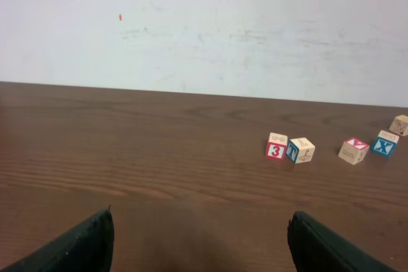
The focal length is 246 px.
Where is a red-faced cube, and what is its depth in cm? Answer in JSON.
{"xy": [353, 151], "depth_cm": 39.3}
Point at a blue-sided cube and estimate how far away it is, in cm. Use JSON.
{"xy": [386, 142], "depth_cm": 41.5}
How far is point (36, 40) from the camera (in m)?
0.560
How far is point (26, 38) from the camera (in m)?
0.559
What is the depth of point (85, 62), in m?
0.581
